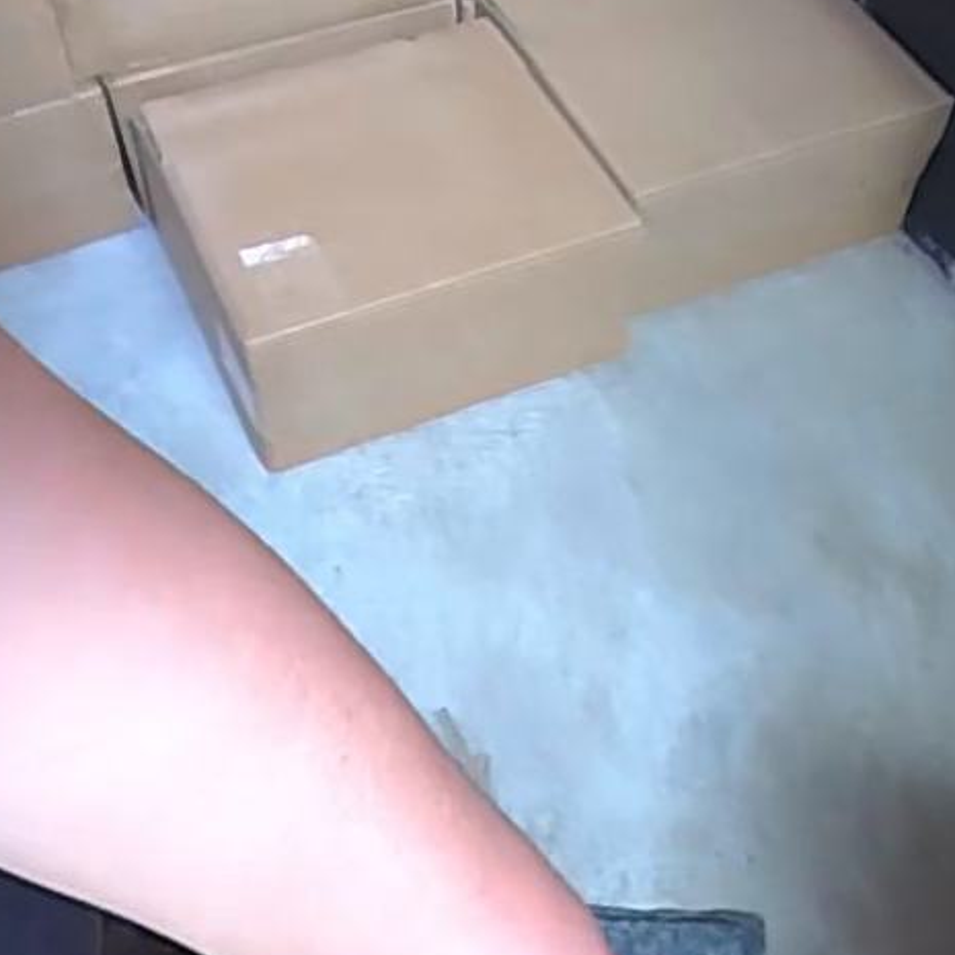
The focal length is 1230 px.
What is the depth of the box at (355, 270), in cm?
82.5
